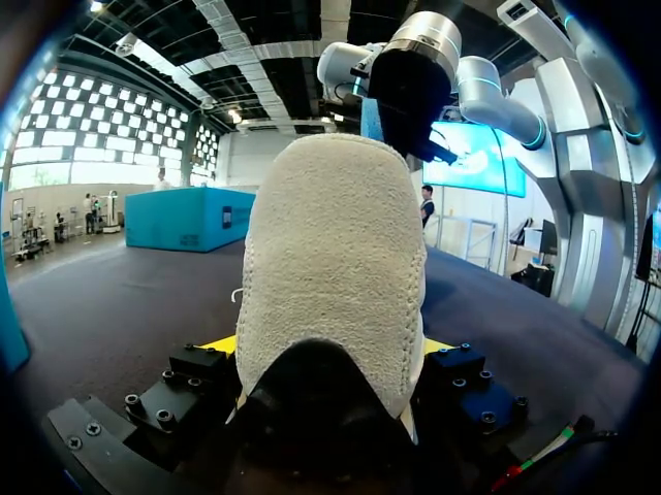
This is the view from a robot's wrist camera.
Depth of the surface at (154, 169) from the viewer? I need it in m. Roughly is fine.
4.2 m.
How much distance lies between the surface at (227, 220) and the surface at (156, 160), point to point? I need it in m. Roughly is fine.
They're about 6.3 m apart.
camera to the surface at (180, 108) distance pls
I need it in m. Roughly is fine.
4.4 m, roughly.
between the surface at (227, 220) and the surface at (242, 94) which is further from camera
The surface at (242, 94) is further.
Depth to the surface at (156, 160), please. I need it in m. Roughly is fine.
4.2 m.
